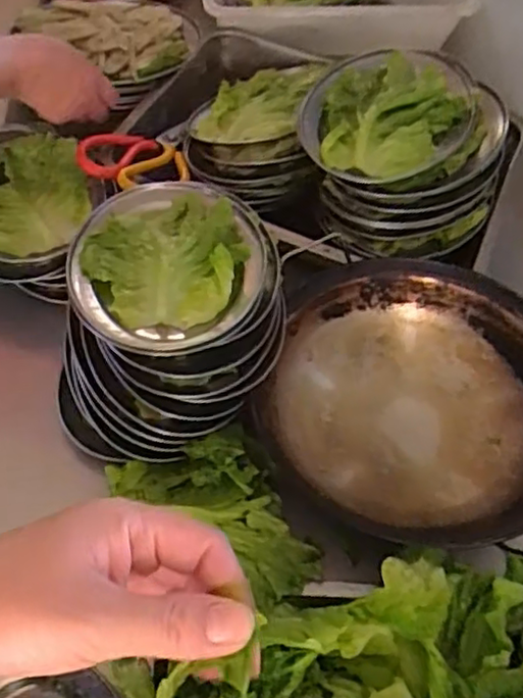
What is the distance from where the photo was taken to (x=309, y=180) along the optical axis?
711mm

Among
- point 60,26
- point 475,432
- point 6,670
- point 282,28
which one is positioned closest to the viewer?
point 6,670

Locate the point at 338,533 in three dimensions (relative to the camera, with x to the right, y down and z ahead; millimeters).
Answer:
(60, 146, 546)

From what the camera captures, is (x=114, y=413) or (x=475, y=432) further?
(x=475, y=432)

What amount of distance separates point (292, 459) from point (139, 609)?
32.0 centimetres

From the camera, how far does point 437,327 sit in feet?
2.084

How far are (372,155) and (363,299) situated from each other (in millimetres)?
128

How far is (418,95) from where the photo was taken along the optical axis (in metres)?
0.659

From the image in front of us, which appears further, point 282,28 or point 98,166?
point 282,28

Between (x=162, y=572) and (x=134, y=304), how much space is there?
0.253 m

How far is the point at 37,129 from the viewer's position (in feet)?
2.328

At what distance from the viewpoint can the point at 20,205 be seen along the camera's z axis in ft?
2.142

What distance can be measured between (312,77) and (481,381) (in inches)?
15.61

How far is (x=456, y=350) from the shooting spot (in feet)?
2.065

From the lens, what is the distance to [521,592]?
0.449 m

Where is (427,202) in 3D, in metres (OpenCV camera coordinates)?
(0.151, -0.134, 0.661)

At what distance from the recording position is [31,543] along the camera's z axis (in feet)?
0.829

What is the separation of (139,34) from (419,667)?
70.5cm

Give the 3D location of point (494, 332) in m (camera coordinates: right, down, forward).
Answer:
(0.198, -0.013, 0.616)

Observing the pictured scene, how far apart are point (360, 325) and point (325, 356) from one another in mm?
44

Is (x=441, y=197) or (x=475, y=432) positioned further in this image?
(x=441, y=197)

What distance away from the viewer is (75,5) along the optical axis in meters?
0.815

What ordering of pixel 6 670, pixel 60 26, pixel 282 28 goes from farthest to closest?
1. pixel 282 28
2. pixel 60 26
3. pixel 6 670
